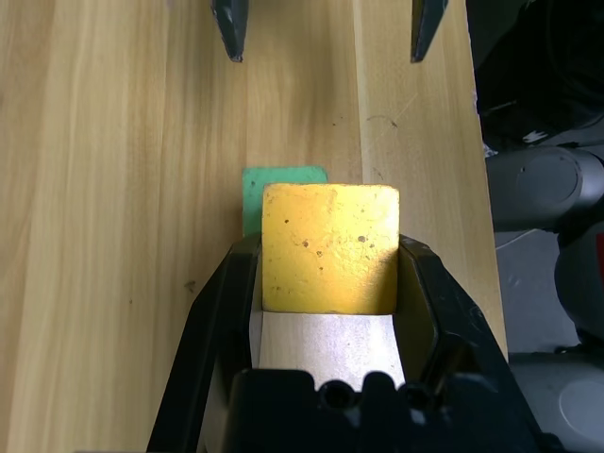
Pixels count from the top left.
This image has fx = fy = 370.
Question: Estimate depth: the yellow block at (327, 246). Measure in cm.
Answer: About 10.7 centimetres

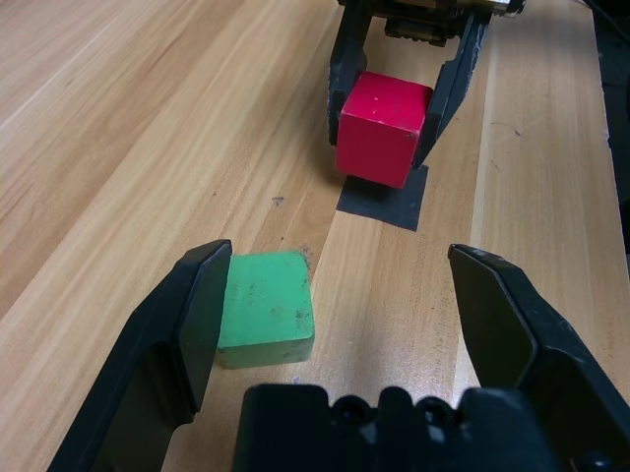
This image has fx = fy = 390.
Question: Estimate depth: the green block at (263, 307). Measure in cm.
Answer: About 15.7 centimetres

